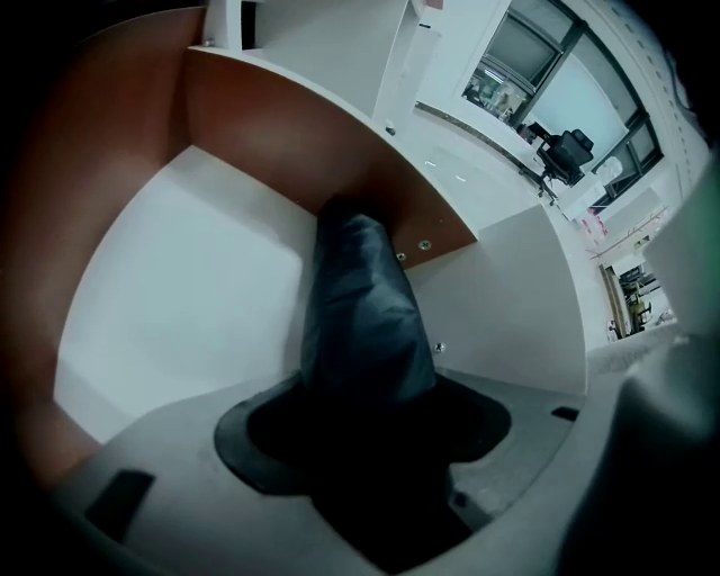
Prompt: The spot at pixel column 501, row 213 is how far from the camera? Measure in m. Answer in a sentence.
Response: In this image, the depth of the spot at pixel column 501, row 213 is roughly 0.80 m.

